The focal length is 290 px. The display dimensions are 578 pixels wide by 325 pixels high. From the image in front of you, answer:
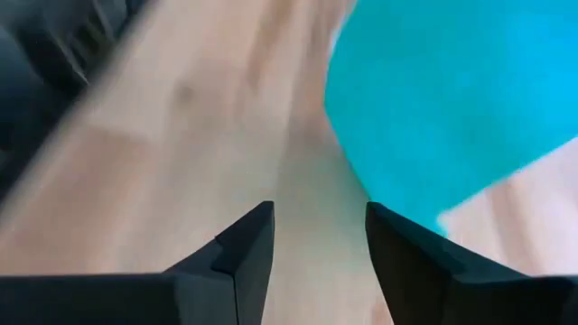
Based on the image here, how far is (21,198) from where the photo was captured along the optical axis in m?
0.158

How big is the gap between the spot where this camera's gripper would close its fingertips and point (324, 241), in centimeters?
8.6

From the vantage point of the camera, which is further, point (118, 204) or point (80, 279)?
point (118, 204)

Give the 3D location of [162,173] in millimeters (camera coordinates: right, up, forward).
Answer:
(-84, -7, 185)

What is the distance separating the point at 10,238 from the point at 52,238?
0.059 feet

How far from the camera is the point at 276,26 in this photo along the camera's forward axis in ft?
0.977

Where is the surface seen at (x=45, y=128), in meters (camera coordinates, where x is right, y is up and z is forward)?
(-0.157, 0.022, 0.182)

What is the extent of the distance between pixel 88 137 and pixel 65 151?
1.5 cm

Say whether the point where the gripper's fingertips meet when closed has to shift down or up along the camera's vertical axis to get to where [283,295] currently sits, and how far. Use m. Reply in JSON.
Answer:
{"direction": "down", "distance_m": 0.057}

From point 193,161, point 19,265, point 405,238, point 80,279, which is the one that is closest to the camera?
point 80,279

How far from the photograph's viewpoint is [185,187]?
18.4cm

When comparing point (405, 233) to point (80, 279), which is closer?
point (80, 279)

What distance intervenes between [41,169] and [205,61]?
0.139 meters

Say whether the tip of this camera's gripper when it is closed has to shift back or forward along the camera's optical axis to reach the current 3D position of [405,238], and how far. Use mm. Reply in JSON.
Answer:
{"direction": "back", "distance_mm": 34}

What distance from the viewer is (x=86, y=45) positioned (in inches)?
7.14

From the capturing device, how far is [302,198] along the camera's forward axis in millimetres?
201

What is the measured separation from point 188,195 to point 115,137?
0.210ft

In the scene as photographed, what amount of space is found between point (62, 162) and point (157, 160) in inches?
2.07

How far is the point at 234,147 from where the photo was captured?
0.209 metres

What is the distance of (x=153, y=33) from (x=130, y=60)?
39 millimetres

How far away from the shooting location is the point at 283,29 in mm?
298

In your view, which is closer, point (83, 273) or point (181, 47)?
point (83, 273)

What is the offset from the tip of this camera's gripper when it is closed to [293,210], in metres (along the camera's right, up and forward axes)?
(-0.012, -0.013, 0.085)

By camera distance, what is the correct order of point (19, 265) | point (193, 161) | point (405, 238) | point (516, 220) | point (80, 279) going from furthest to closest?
point (516, 220) → point (193, 161) → point (19, 265) → point (405, 238) → point (80, 279)

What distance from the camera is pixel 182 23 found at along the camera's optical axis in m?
0.265

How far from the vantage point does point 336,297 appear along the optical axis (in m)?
0.172

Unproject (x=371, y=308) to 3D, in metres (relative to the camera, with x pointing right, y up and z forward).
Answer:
(0.046, -0.087, 0.174)
